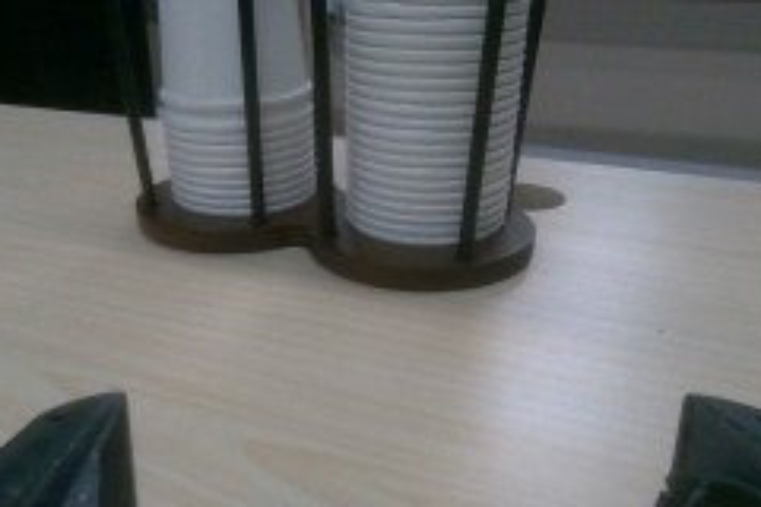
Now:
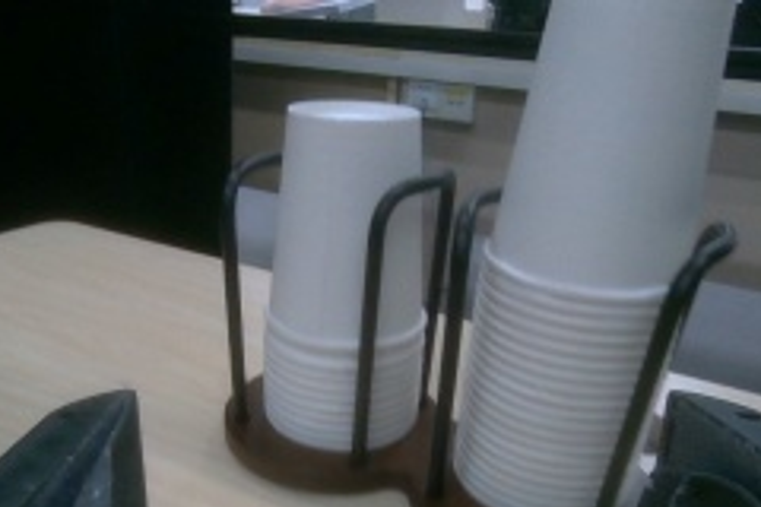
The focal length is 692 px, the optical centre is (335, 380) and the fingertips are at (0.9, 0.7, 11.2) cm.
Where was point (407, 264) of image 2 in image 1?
[281, 20]
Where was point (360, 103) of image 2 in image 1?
out of view
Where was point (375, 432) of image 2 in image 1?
[271, 195]
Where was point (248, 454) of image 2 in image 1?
[160, 230]
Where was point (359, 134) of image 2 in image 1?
out of view
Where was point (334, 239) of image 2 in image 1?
[209, 5]
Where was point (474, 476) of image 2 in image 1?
[359, 211]
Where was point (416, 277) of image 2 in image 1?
[296, 46]
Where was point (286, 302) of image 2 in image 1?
[174, 71]
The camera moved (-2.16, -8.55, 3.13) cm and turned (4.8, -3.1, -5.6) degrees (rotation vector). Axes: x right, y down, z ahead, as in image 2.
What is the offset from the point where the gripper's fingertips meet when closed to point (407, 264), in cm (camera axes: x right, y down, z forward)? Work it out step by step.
Same point in image 1: (281, 20)
Lens distortion: small
Without the rotation = (281, 20) rotated by (-4.8, 3.1, 5.6) degrees = (351, 90)
Disparity in y = 90 − 264 = -174 px
Pixels from centre = 90 − 380 = -290 px
Depth = (focal length × move down − pixels from centre × move ahead) / disparity = (692 × (-8.55) − (-290) × 3.13) / (-174) = (-5916.6 − (-907.7)) / (-174) = -5008.9 / (-174) = 28.8 cm
Right of the camera = (x − centre x) × depth / focal length = (407 − 335) × 28.8 / 692 = 3.0 cm
Down from the camera = (y − centre y) × depth / focal length = (264 − 380) × 28.8 / 692 = -4.8 cm
From the fingertips = (right, down, depth) − fingertips = (3.0, -4.8, 28.8) − (0.9, 0.7, 11.2) = (2.1, -5.5, 17.6) cm
Between the fingers? no
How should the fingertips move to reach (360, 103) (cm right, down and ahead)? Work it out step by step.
Same point in image 1: out of view, so can't triangulate
Depth by eye ≈ 29.5 cm
Right of the camera = (x − centre x) × depth / focal length = (360 − 335) × 29.5 / 692 = 1.1 cm
Down from the camera = (y − centre y) × depth / focal length = (103 − 380) × 29.5 / 692 = -11.8 cm
From the fingertips = (right, down, depth) − fingertips = (1.1, -11.8, 29.5) − (0.9, 0.7, 11.2) = (0.2, -12.5, 18.3) cm
Between the fingers? no
